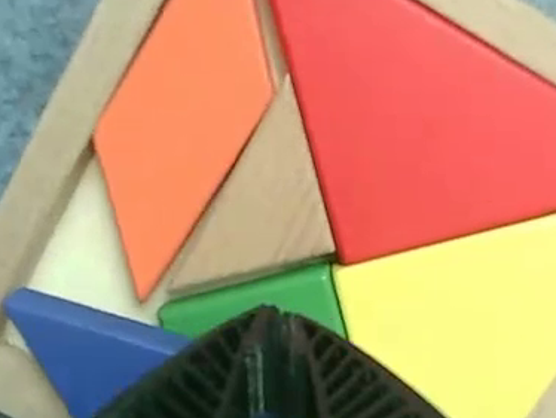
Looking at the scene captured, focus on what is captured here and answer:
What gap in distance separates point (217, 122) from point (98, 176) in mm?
28

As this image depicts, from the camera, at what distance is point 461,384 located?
130 millimetres

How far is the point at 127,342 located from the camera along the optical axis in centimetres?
13.1

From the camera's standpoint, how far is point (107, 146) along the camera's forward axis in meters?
0.127

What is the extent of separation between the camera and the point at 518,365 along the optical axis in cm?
12.9

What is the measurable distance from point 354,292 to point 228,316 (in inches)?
0.98

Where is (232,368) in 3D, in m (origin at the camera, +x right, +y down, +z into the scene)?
(-0.007, 0.025, 0.107)

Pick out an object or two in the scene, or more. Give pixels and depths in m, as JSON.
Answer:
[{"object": "green square", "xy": [259, 292], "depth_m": 0.129}, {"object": "wooden tray", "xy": [55, 156], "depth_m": 0.130}]

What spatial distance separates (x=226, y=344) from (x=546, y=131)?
2.73 inches

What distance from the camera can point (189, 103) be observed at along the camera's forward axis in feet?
0.409

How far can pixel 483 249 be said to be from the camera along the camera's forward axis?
0.126 metres

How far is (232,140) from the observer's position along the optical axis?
0.125 m

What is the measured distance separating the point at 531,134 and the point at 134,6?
0.076 meters

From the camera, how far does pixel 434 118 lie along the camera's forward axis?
0.401 feet

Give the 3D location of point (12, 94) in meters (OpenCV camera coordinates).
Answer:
(-0.053, -0.023, 0.137)

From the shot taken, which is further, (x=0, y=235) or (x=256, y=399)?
(x=0, y=235)
